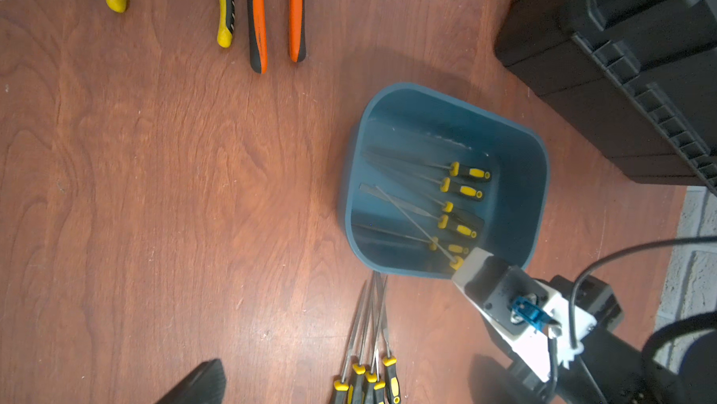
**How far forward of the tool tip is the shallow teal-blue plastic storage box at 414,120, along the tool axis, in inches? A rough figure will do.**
10 in forward.

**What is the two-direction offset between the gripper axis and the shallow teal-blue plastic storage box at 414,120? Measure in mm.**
Move 75 mm to the right and 38 mm up.

